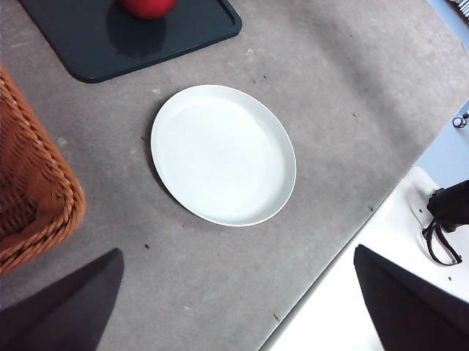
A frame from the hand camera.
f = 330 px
* **sideways alignment to the wicker basket at 41,193:** 17.1 cm left.
* **the wicker basket at 41,193 range from camera:** 28.6 cm.
